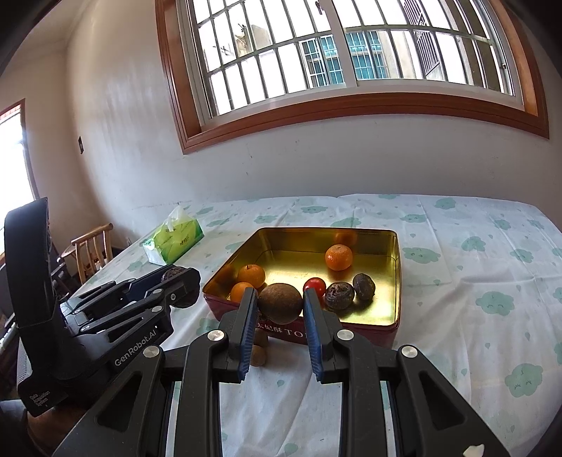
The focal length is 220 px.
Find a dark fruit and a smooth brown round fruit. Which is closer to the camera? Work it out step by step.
Dark fruit: pixel (340, 294), depth ≈ 24.6 cm
Smooth brown round fruit: pixel (280, 302), depth ≈ 11.2 cm
Comparison: 11.2 < 24.6
Answer: smooth brown round fruit
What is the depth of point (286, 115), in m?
0.630
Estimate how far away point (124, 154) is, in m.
1.127
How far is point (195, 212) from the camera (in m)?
0.729
